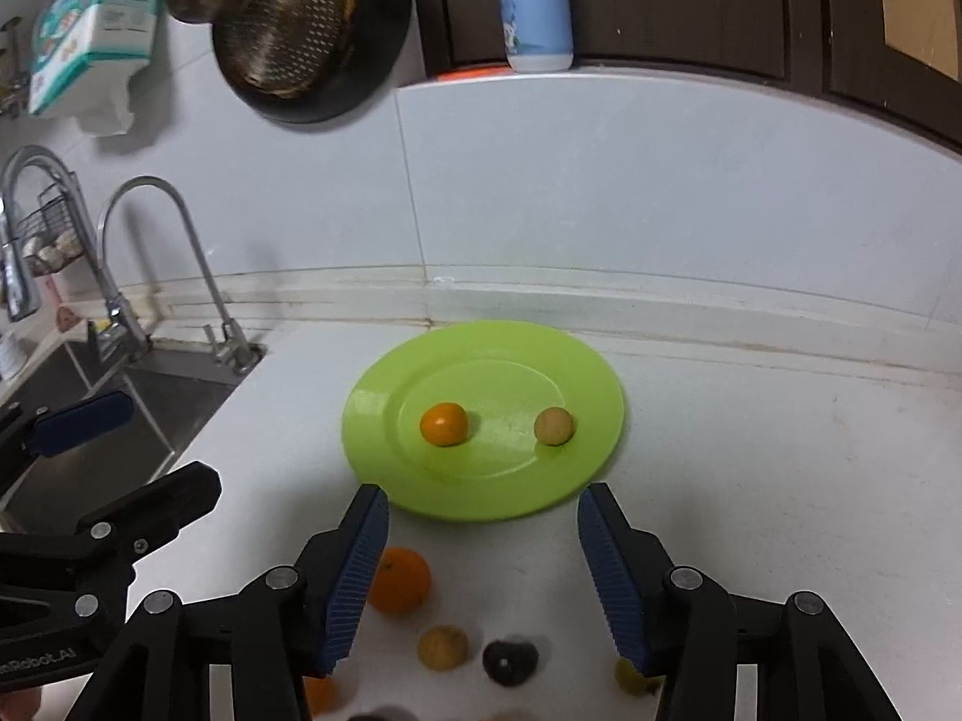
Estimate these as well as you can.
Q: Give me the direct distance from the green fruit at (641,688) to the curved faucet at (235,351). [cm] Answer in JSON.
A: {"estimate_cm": 49.2}
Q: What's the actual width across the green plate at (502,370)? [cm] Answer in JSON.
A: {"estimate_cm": 21.2}
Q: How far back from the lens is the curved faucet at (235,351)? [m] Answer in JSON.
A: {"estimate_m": 0.450}
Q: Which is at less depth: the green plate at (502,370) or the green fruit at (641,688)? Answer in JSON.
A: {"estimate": "green fruit"}
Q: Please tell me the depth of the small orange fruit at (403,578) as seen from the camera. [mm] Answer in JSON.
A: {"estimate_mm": 217}
